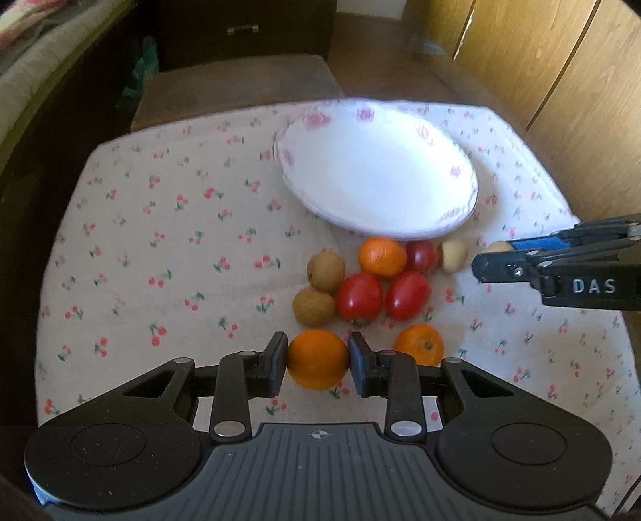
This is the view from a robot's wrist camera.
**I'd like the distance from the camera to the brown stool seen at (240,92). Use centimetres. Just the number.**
32.2

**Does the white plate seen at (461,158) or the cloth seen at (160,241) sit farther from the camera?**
white plate

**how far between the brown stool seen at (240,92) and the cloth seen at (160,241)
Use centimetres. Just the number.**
23.1

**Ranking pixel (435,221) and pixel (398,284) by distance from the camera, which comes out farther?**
pixel (435,221)

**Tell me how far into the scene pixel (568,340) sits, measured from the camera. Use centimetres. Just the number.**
20.6

